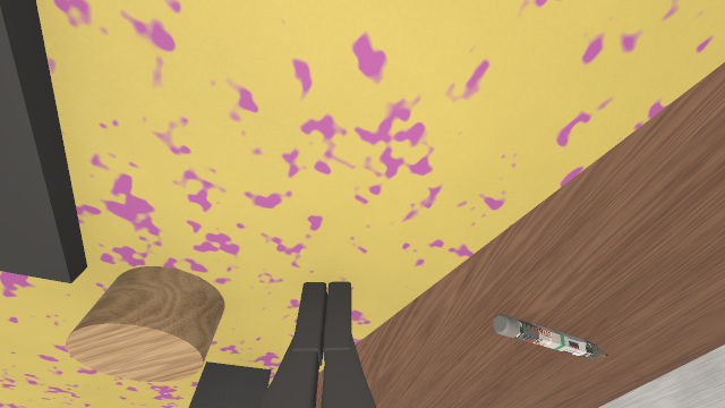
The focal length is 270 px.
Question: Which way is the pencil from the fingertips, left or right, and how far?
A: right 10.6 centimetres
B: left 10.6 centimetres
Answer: A

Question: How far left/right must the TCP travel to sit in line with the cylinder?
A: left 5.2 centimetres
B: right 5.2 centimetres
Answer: A

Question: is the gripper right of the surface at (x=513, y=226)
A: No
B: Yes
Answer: A

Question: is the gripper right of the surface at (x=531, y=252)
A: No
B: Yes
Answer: A

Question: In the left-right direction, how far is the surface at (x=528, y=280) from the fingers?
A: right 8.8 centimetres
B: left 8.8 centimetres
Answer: A

